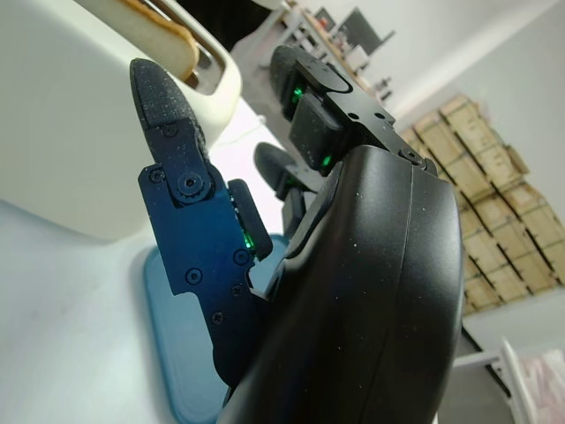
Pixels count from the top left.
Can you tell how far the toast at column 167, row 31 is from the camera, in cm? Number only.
14.6
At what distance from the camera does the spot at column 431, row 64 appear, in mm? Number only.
2804
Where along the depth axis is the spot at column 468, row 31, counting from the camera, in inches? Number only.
101.2
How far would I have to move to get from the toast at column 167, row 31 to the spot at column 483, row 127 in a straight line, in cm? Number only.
301.1
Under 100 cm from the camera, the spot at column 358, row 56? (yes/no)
no
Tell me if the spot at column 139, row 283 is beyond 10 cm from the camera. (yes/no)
yes
